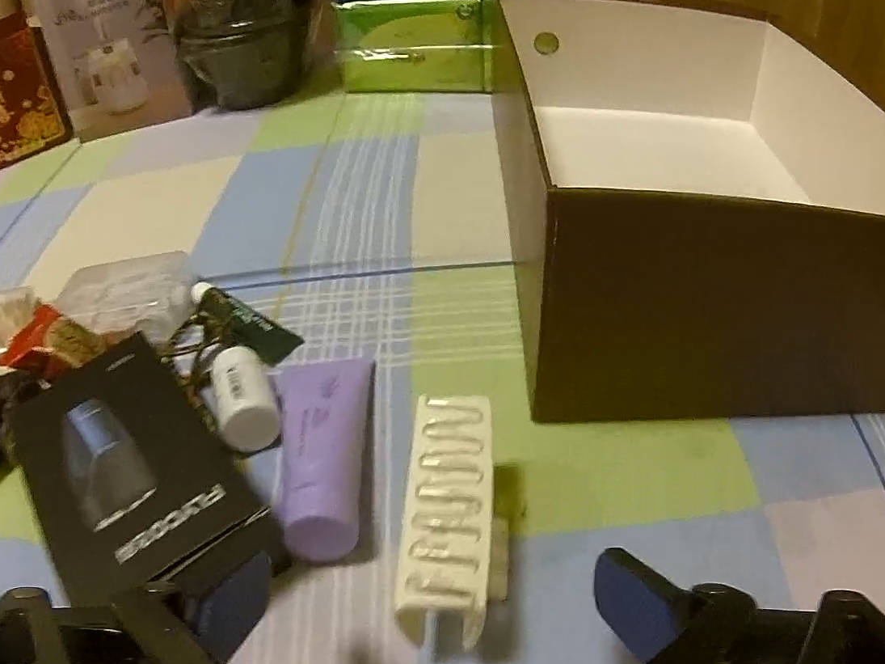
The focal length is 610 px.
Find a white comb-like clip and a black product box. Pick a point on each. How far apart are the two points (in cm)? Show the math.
White comb-like clip: pixel (446, 519), depth ~ 18.9 cm
Black product box: pixel (143, 467), depth ~ 20.5 cm
Offset in the image plane ~ 11.1 cm
Depth offset = 20.5 - 18.9 = 1.6 cm
Distance = sqrt(offset in the image plane**2 + depth offset**2) = sqrt(11.1**2 + 1.6**2) = 11.2 cm
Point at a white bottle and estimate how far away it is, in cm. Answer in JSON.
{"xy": [244, 398], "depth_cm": 24.8}
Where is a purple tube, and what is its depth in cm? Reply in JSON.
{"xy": [325, 463], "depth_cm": 22.5}
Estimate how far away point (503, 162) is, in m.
0.380
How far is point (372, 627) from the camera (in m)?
0.209
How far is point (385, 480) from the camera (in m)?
0.251
